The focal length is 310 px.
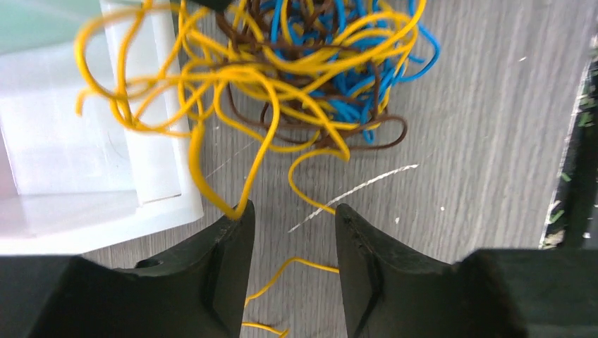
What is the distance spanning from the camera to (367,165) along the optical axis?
0.159 meters

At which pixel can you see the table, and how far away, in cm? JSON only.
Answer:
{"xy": [479, 141], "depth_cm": 14.4}

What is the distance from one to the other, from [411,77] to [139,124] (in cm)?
12.9

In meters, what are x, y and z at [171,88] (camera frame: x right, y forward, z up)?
(-0.060, 0.144, 0.039)

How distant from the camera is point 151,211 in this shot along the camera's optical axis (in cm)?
14.4

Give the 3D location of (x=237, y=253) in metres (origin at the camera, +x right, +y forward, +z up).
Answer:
(-0.020, 0.101, -0.028)

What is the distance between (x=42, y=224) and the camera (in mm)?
141

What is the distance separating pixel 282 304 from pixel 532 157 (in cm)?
15.7

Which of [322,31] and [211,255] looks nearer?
[211,255]

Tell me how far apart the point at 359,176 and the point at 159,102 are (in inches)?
4.17

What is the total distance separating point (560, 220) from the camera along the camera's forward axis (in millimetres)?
144

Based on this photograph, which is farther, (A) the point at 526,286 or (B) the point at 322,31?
(B) the point at 322,31

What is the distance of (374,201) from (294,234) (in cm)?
5.0

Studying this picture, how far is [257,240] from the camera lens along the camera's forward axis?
18.5 centimetres

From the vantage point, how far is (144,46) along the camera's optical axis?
0.451 feet

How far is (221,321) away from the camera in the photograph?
82 millimetres

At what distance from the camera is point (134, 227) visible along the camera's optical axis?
0.459 feet

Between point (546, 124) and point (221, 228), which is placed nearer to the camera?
point (221, 228)
